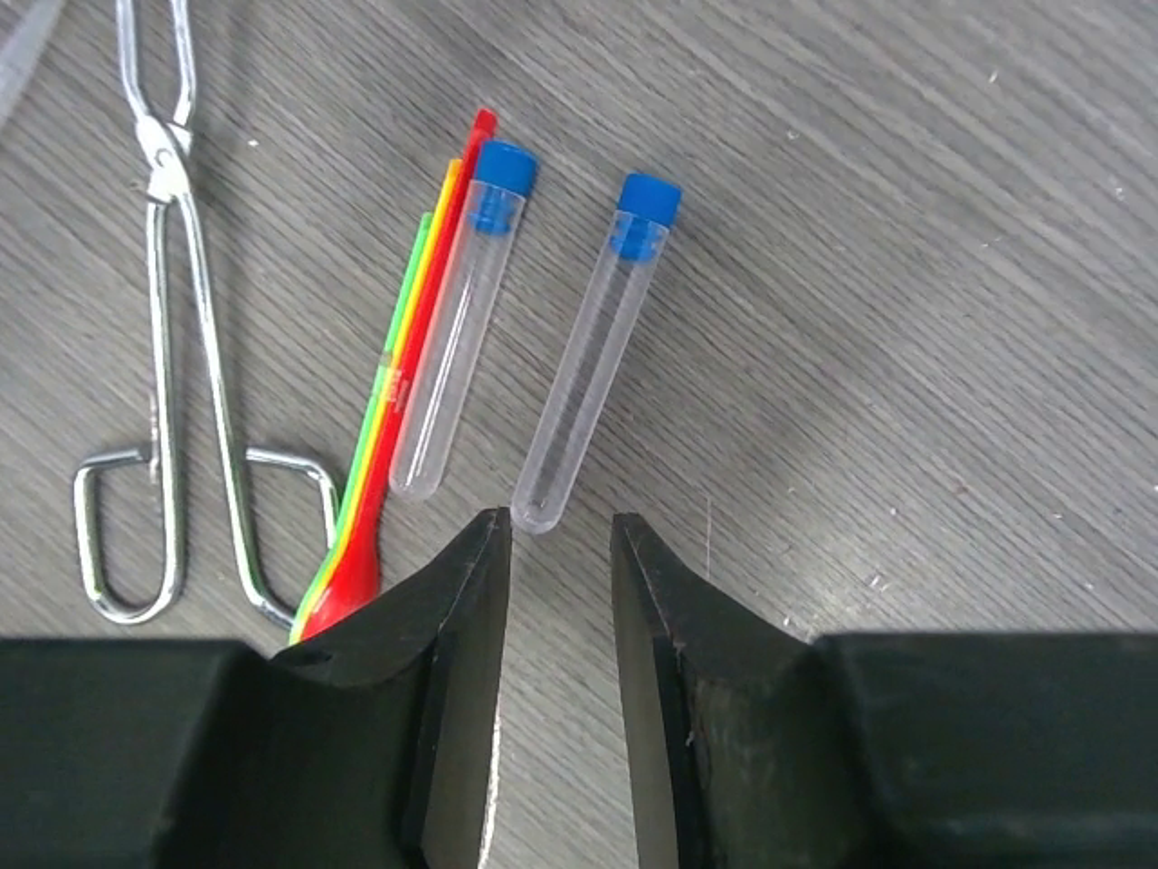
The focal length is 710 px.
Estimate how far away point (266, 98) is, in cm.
17.1
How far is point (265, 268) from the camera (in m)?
0.18
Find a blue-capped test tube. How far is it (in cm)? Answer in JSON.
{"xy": [648, 200], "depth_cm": 15.2}
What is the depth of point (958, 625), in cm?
16.5
